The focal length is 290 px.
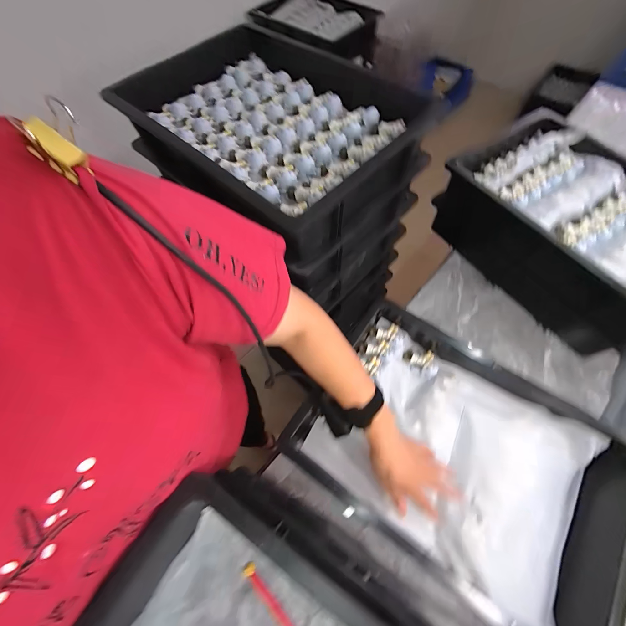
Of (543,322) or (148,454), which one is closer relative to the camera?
(148,454)

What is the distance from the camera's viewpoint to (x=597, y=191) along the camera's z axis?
56.8cm

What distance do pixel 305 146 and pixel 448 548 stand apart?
2.048 ft

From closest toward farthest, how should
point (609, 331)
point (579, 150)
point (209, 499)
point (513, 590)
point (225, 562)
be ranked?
point (209, 499) < point (225, 562) < point (513, 590) < point (609, 331) < point (579, 150)

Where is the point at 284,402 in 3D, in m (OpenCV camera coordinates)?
(-0.100, 0.314, 1.026)

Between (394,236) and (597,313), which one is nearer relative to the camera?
(597,313)

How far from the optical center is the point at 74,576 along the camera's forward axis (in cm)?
20.8

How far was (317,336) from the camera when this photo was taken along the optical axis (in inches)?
13.52

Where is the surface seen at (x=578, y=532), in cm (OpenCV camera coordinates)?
(37.8, 31.2, 41.6)

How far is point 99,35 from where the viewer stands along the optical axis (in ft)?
1.624

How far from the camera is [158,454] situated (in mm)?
222

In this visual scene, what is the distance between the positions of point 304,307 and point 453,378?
32.8 centimetres

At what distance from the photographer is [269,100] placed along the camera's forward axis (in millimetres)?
546

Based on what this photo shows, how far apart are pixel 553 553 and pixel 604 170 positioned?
0.698m

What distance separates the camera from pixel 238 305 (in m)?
0.228

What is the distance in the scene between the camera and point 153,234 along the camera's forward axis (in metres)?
0.174

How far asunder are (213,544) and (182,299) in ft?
0.896

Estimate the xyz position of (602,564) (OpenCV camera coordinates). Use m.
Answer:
(0.375, 0.325, 0.378)

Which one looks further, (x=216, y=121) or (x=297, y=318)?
(x=216, y=121)

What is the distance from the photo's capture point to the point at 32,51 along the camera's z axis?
514 millimetres

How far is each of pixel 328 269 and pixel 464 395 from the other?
32.1cm

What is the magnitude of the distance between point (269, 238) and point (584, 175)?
70.2 cm

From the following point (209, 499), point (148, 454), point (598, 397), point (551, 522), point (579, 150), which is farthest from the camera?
point (579, 150)
